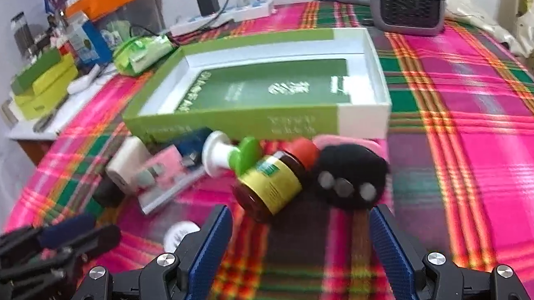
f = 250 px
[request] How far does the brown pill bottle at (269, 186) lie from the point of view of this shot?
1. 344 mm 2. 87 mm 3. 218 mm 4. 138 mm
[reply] 4. 138 mm
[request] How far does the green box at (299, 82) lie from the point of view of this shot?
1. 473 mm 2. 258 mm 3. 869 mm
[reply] 2. 258 mm
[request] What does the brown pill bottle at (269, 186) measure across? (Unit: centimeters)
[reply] 2.9 cm
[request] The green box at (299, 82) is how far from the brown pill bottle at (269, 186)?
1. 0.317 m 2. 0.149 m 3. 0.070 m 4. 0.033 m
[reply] 2. 0.149 m
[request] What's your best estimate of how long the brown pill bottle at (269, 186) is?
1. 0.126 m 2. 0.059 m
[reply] 2. 0.059 m
